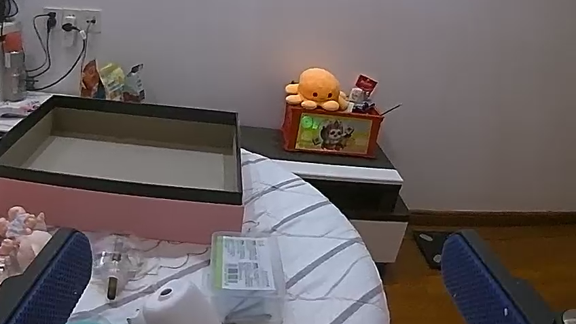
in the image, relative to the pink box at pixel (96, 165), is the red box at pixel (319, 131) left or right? right
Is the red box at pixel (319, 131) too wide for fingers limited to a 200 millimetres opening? no
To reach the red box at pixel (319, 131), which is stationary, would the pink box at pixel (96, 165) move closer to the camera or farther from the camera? farther
